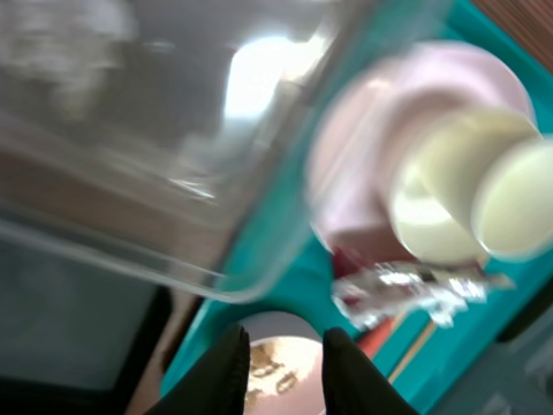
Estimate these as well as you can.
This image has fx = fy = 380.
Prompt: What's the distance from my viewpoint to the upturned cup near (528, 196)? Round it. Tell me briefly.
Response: Depth: 0.21 m.

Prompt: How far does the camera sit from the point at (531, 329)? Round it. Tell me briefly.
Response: The camera is 0.37 m from the point at (531, 329).

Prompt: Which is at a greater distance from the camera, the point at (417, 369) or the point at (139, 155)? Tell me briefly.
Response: Probably the point at (417, 369).

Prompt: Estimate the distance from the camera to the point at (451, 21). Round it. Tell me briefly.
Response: Depth: 0.25 m.

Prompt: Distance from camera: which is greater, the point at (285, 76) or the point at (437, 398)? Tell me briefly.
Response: The point at (437, 398) is the farther one.

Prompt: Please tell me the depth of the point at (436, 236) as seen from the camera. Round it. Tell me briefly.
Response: Roughly 0.29 m from the viewpoint.

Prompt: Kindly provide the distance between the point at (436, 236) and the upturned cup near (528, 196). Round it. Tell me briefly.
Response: That's roughly 0.08 m.

